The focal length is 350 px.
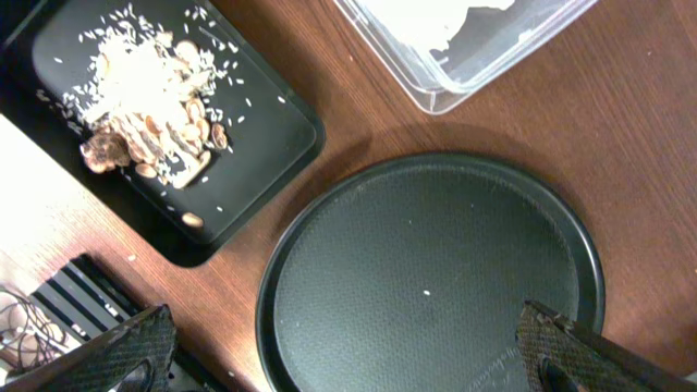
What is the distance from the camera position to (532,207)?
361 millimetres

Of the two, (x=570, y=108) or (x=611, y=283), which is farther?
(x=611, y=283)

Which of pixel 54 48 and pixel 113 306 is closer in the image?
pixel 54 48

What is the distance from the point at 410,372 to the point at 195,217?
0.288 metres

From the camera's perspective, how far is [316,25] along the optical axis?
31.9cm

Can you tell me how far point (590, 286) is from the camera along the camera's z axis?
0.370 m

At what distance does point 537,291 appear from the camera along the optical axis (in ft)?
1.258

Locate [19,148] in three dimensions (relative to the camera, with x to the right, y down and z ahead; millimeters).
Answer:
(-312, -45, 330)

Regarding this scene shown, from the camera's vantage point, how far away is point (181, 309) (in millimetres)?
370

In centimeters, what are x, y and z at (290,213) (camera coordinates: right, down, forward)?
(-5.9, 1.7, 35.4)

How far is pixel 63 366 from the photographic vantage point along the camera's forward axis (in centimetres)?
6.2

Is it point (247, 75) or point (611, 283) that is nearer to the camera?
point (247, 75)

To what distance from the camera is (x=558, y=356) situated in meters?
0.078

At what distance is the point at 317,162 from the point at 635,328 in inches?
16.05

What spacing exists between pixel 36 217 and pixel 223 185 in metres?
0.188

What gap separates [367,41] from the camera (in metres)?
0.323

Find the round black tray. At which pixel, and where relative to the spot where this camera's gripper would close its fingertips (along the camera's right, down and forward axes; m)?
(429, 250), offset (0.084, 0.023, 0.273)

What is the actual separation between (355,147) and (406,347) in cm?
22.8
